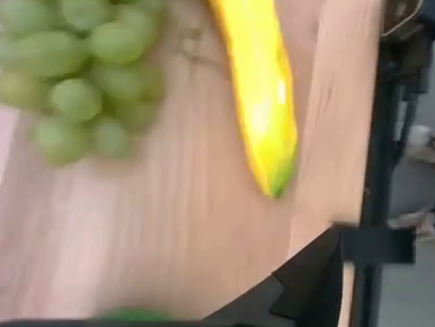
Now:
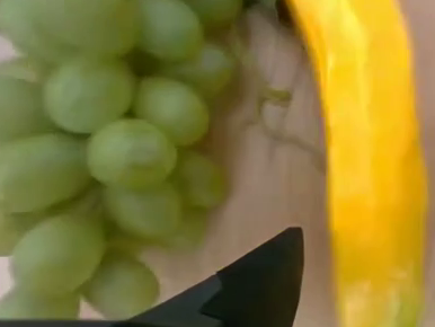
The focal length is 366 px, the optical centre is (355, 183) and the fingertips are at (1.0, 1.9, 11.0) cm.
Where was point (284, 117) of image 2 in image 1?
[198, 47]
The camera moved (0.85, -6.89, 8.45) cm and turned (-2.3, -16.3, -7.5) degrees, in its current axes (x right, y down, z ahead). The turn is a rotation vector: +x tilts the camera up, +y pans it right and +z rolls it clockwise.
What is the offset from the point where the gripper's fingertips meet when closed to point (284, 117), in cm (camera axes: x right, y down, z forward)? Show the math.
Same point in image 1: (198, 47)
Lens distortion: small
Without the rotation = (198, 47) rotated by (2.3, 16.3, 7.5) degrees = (327, 28)
Disparity in y = 28 − 117 = -89 px
Pixels from centre = 28 − 183 = -155 px
Depth = (focal length × move down − pixels from centre × move ahead) / disparity = (366 × (-6.89) − (-155) × 8.45) / (-89) = (-2521.74 − (-1309.75)) / (-89) = -1211.99 / (-89) = 13.6 cm
Right of the camera = (x − centre x) × depth / focal length = (284 − 355) × 13.6 / 366 = -2.6 cm
Down from the camera = (y − centre y) × depth / focal length = (117 − 183) × 13.6 / 366 = -2.5 cm
From the fingertips = (right, down, depth) − fingertips = (-2.6, -2.5, 13.6) − (1.0, 1.9, 11.0) = (-3.6, -4.4, 2.6) cm
Would closing now pinch that exact spot? no
